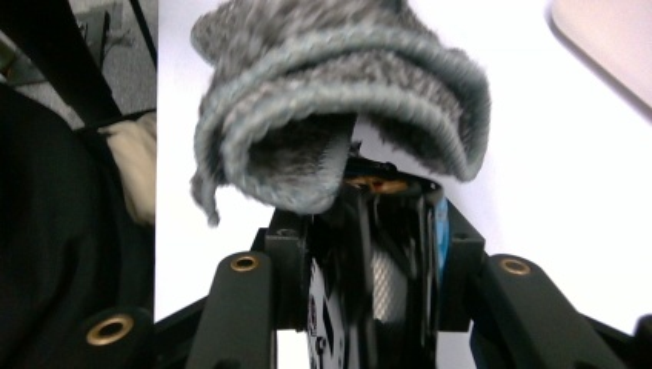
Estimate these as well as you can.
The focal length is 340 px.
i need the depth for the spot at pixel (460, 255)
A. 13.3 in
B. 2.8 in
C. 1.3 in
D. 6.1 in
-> B. 2.8 in
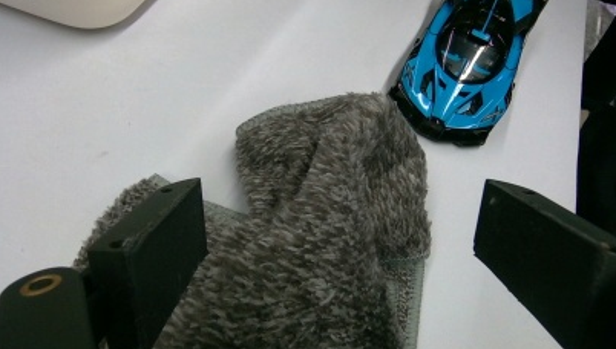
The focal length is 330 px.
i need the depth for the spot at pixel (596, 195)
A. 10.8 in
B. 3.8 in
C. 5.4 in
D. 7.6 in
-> A. 10.8 in
